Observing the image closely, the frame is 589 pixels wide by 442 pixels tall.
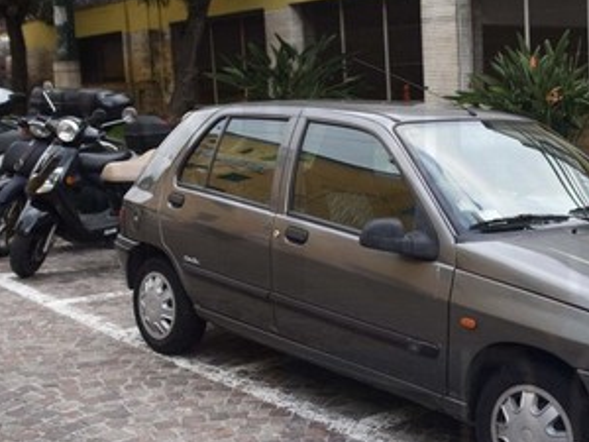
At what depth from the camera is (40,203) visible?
859cm

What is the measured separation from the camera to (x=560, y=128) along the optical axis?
35.9 ft

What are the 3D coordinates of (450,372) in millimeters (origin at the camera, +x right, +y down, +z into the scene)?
(656, 637, 4070)

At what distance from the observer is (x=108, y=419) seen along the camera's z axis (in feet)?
16.5

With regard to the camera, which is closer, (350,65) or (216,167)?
(216,167)

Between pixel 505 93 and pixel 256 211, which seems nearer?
pixel 256 211

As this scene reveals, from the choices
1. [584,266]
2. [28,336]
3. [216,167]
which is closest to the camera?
[584,266]

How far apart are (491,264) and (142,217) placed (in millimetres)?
2746

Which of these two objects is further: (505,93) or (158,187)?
(505,93)

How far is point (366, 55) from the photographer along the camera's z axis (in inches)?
643

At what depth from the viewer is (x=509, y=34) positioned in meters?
13.7

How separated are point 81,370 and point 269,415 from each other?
1458 mm

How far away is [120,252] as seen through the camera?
6.31m

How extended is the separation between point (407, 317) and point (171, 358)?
2198mm

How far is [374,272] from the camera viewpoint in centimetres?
441

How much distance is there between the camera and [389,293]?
433 centimetres

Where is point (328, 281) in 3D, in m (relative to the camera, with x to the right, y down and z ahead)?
(0.17, 0.29, 4.67)

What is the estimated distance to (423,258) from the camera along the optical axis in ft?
13.6

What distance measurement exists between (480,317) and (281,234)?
54.9 inches

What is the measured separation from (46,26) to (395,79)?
12173 millimetres

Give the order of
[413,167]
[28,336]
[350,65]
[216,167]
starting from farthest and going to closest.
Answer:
[350,65] > [28,336] > [216,167] > [413,167]

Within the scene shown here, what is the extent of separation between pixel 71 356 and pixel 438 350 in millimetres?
2891

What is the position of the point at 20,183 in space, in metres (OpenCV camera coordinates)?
(-2.44, -0.33, 9.23)
